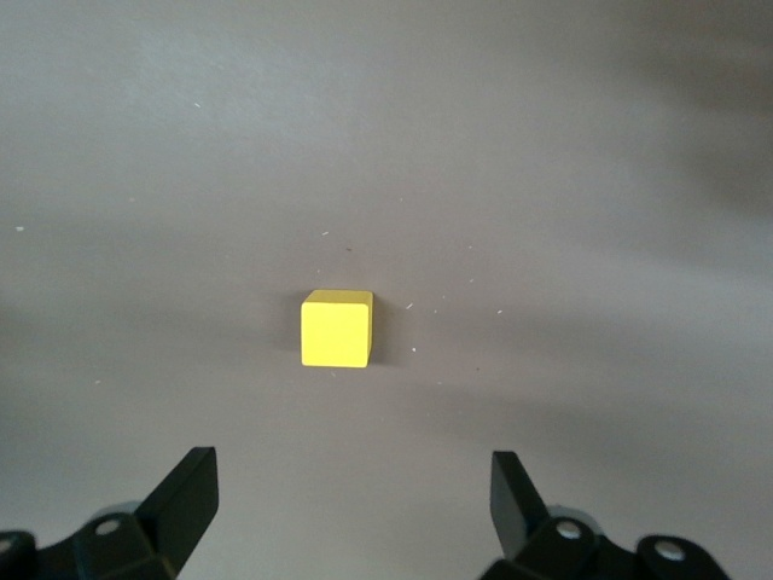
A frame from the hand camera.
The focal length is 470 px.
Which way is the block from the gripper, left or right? left
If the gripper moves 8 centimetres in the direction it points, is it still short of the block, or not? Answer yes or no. yes
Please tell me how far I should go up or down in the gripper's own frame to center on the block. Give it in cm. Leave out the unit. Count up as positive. +1.0
